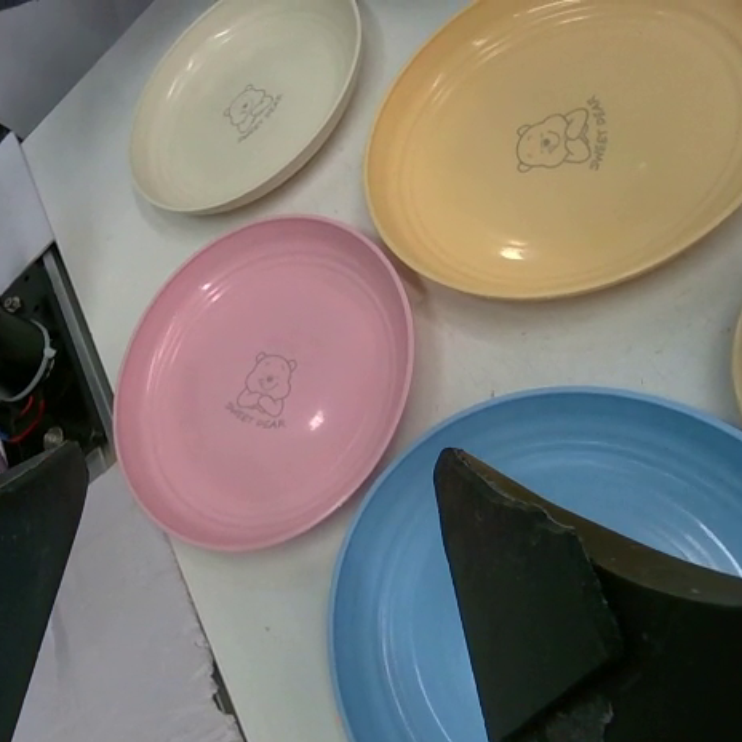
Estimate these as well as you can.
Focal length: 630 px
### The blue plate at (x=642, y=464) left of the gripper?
no

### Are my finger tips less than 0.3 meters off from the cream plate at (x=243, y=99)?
no

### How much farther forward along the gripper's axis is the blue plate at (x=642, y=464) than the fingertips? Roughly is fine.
6 centimeters

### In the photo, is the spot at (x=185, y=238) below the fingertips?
no

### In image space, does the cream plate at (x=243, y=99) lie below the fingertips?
no

